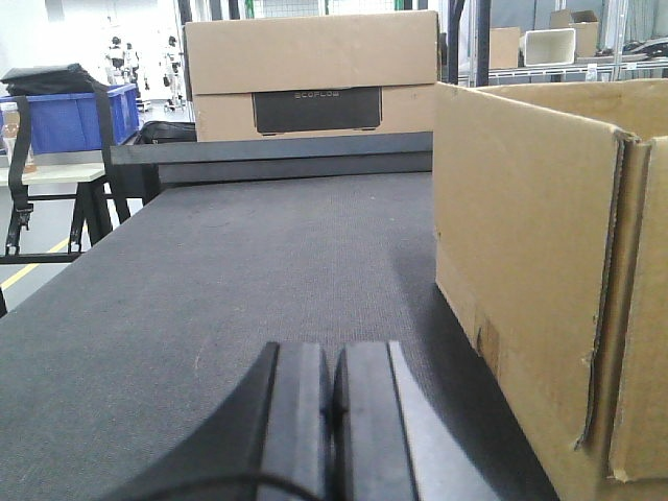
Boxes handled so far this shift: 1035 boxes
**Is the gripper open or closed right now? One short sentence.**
The gripper looks closed, with its two fingers side by side.

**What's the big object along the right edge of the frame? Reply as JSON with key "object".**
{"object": "cardboard box"}

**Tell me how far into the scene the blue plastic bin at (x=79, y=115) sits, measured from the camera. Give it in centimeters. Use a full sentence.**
The blue plastic bin at (x=79, y=115) sits 140.7 cm from the camera.

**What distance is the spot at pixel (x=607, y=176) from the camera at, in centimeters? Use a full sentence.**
The estimated depth of the spot at pixel (x=607, y=176) from the camera is 20.0 cm.

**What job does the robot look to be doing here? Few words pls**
Handling cardboard boxes

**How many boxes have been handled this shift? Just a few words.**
1035 boxes

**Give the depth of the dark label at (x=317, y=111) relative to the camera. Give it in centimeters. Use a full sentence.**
Seen from the camera, the dark label at (x=317, y=111) lies at a depth of 97.3 cm.

